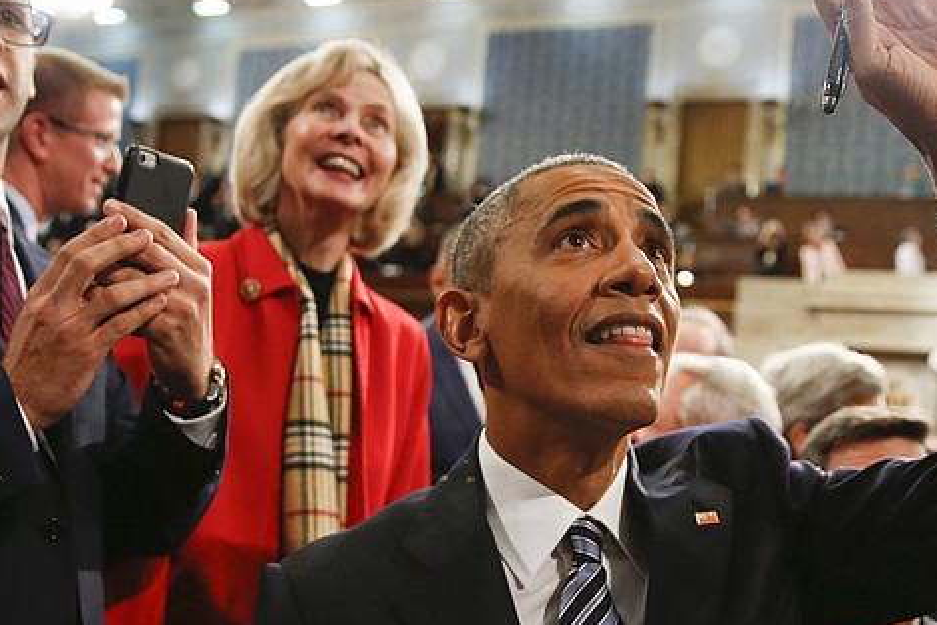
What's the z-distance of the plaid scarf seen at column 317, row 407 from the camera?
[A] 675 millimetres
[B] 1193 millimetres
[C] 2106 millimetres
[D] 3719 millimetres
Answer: C
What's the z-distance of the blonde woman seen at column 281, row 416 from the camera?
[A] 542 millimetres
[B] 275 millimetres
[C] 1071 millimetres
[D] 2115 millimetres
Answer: D
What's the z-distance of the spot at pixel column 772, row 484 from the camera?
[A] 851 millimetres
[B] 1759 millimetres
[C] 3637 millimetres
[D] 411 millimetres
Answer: B
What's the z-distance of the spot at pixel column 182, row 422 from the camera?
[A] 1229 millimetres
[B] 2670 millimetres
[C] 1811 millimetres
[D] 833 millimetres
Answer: C
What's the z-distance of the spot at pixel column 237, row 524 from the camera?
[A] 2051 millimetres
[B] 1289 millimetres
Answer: A
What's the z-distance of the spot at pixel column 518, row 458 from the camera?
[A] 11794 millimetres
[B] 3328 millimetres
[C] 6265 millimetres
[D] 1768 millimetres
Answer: D
